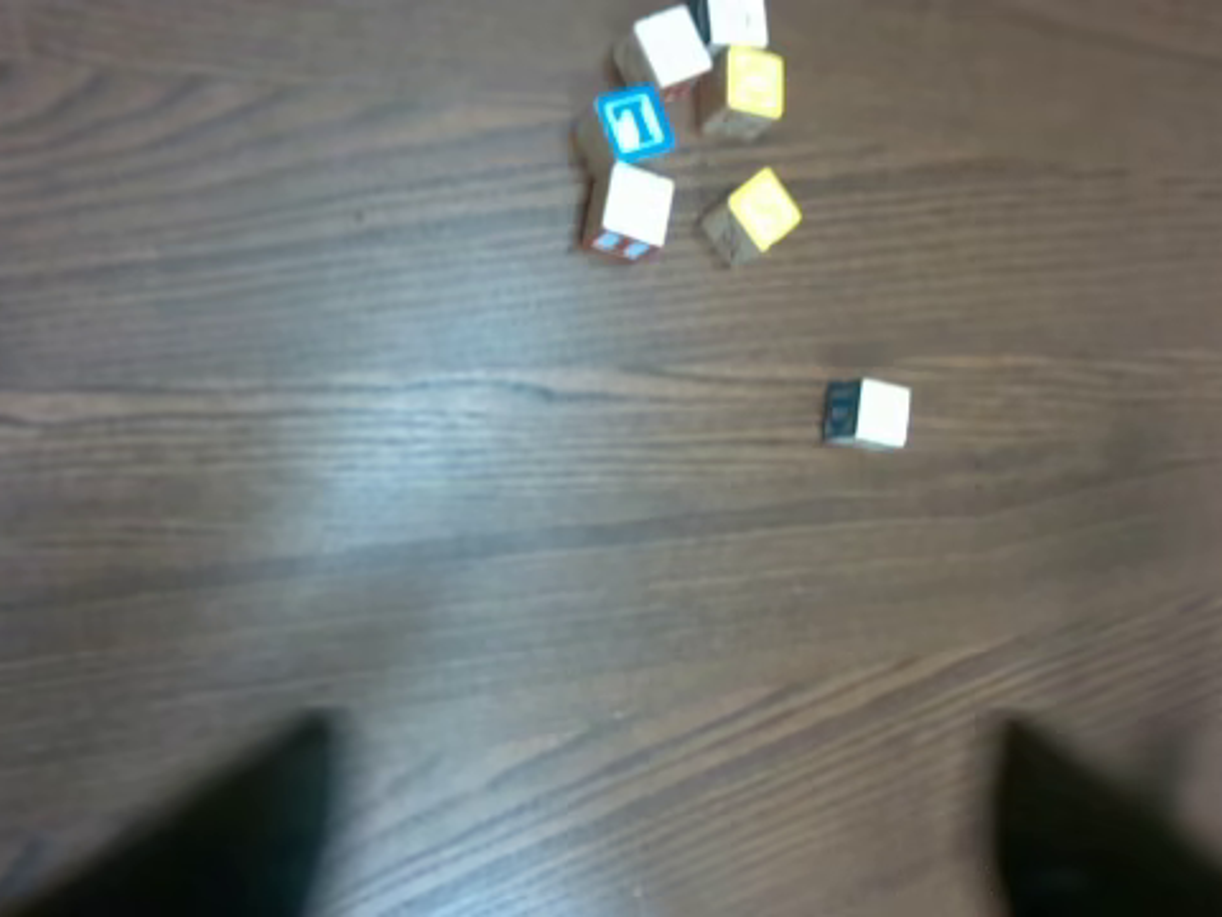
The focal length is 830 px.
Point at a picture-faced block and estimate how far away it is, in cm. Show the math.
Location: (630, 212)
Endpoints: (618, 259), (640, 170)
Span in the image = √((640 - 618)² + (259 - 170)²) = 92 px
Actual span ≈ 4.0 cm
Distance from the camera = focal length × actual span / span in the image = 830 × 4.0 / 92 = 36.1 cm
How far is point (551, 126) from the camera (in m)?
0.381
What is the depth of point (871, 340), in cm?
44.8
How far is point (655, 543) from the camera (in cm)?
39.4
